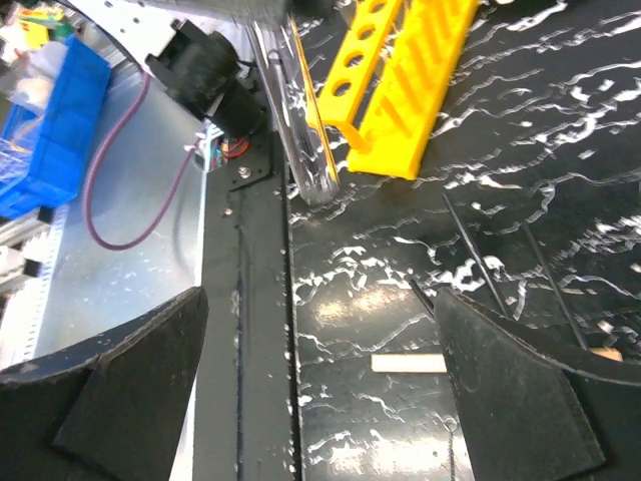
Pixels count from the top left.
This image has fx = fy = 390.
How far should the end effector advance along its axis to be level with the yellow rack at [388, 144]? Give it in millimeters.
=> 258 mm.
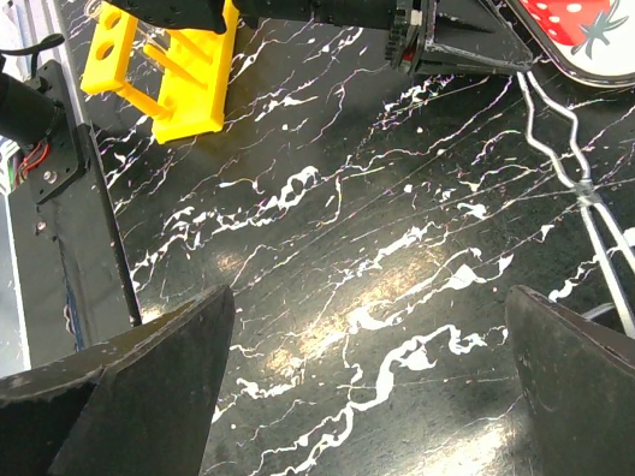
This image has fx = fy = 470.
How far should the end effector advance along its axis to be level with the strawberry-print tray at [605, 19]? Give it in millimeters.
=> 247 mm.
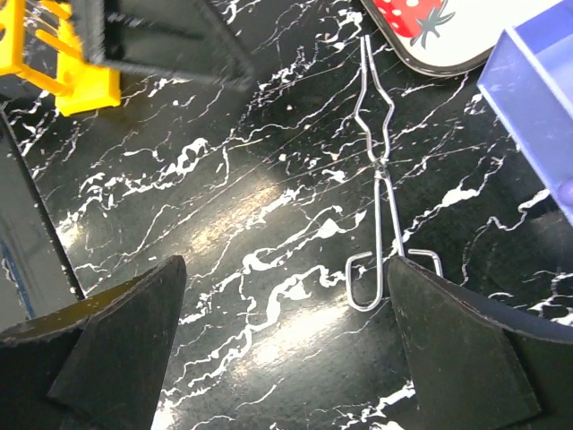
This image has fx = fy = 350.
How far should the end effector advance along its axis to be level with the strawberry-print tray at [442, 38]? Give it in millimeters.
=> 229 mm.
